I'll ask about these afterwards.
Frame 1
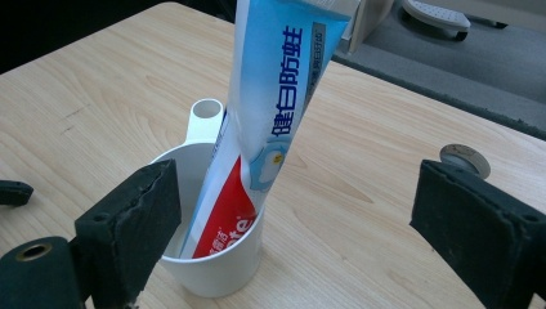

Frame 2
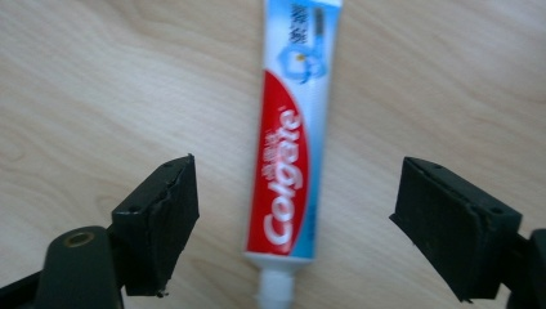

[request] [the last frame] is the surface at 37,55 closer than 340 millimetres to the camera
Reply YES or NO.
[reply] YES
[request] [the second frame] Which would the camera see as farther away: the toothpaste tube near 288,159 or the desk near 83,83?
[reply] the desk
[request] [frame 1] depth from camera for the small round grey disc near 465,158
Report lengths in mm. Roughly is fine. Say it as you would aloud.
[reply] three hundred three millimetres
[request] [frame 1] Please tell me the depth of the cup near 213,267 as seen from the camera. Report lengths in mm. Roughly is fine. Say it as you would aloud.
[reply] one hundred fifty-one millimetres
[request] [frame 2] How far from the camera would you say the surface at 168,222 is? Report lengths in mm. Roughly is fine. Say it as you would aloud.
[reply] seventy-five millimetres
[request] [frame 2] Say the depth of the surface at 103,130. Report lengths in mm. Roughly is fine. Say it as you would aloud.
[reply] one hundred seventy-five millimetres
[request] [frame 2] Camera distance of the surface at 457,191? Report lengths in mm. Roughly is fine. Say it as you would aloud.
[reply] seventy-four millimetres
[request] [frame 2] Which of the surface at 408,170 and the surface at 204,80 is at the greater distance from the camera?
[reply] the surface at 204,80
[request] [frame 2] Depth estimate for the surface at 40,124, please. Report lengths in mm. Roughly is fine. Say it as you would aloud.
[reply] one hundred seventy-three millimetres
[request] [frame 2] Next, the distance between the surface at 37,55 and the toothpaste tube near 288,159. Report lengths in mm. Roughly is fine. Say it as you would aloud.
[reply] one hundred eighty millimetres
